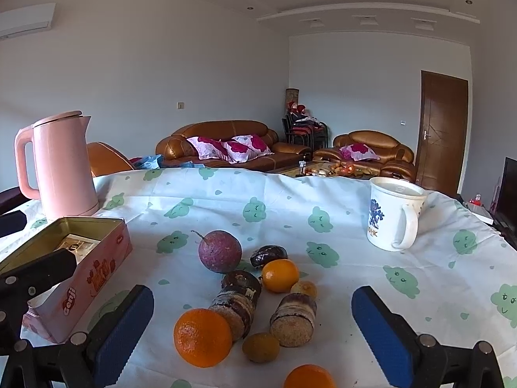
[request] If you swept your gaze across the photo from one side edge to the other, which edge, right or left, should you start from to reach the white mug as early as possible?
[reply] right
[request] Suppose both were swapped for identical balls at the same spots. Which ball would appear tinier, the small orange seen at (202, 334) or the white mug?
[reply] the white mug
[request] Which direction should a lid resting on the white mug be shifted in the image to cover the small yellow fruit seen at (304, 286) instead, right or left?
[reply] left
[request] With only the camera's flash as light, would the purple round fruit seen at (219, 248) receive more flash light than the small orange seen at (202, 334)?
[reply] no
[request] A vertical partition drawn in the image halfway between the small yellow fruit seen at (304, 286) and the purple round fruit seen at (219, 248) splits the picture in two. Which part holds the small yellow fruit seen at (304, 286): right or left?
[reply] right
